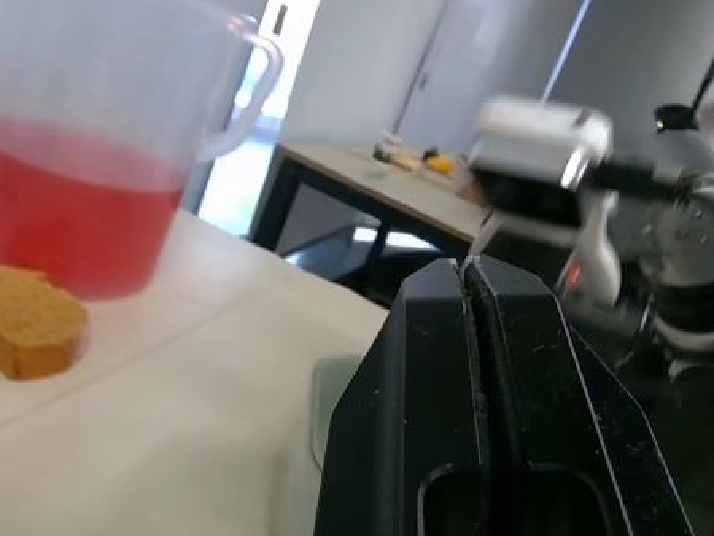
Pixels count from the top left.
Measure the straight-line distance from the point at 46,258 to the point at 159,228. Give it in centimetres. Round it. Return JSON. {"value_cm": 10}
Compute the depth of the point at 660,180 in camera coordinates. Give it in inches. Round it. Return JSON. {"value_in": 8}
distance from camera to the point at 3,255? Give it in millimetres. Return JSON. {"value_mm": 492}
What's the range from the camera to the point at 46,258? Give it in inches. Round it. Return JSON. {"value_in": 20}
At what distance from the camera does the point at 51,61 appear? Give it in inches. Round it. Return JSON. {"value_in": 18}
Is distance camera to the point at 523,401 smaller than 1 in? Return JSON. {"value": false}
